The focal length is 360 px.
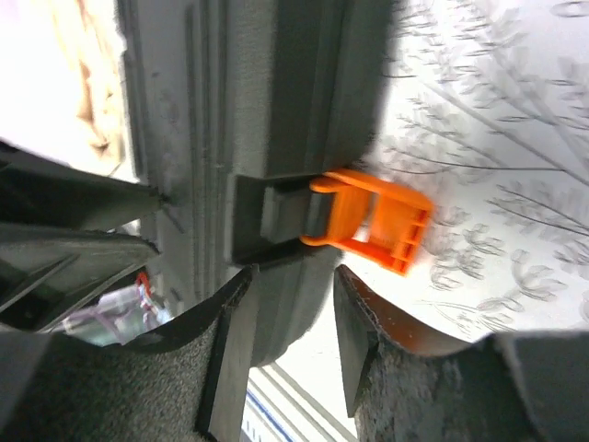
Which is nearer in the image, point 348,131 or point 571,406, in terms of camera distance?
point 571,406

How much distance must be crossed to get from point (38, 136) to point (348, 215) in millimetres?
740

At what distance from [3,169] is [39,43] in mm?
449

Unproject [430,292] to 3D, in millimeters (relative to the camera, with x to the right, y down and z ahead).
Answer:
(59, 30, 159)

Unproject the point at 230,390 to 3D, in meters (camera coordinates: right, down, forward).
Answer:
(-0.017, 0.041, 0.088)

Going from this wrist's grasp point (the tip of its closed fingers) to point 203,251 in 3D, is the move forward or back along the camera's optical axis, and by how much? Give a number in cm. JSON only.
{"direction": "forward", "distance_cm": 2.5}

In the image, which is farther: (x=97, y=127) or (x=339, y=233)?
(x=97, y=127)

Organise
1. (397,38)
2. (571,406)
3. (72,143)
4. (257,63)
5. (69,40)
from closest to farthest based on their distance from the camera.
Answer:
(571,406)
(257,63)
(397,38)
(69,40)
(72,143)

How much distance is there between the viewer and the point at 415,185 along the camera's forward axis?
0.152m

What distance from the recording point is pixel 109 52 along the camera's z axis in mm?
418

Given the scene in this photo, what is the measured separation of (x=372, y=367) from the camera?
0.071 m

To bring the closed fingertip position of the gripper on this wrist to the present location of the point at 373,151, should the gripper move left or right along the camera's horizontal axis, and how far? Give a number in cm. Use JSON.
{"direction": "right", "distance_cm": 3.5}

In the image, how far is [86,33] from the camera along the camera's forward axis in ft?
1.393

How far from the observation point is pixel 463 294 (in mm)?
147

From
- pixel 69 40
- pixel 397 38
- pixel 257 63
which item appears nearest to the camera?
pixel 257 63

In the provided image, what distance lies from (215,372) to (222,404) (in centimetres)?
1.1

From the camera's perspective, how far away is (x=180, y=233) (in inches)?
7.57

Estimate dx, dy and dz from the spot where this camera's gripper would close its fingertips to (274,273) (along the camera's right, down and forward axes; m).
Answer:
(-0.010, 0.003, 0.012)

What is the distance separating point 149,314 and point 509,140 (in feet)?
2.003

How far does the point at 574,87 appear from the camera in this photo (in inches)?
4.05

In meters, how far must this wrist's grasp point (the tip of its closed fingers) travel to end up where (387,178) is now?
0.058

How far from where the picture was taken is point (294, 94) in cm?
11.9

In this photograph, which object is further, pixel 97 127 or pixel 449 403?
pixel 97 127

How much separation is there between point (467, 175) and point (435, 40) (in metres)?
0.050

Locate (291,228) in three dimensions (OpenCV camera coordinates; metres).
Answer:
(-0.003, 0.002, 0.153)

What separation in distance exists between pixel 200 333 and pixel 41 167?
0.551ft

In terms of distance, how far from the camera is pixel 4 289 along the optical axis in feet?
0.560
